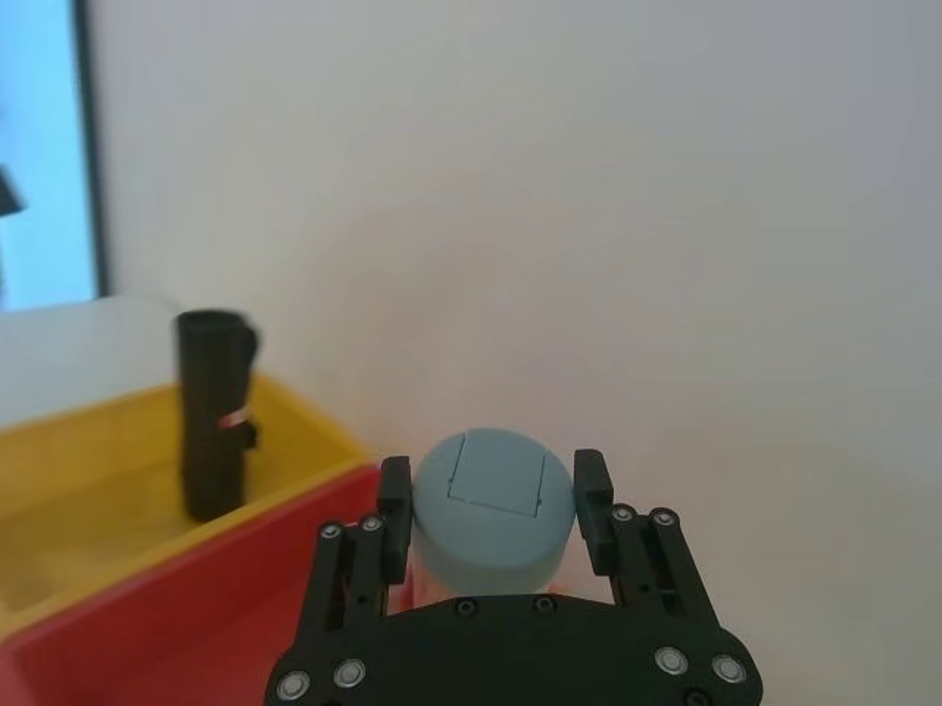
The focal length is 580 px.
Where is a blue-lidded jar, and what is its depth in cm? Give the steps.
Location: (492, 508)
Endpoints: (416, 513), (575, 508)
Apparent size = √((575 − 416)² + (513 − 508)²) = 159 px
Physical size ≈ 4.4 cm
Distance from the camera = focal length × physical size / apparent size = 580 × 4.4 / 159 = 16.1 cm
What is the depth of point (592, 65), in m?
0.30
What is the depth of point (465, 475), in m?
0.17
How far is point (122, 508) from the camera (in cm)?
44.0
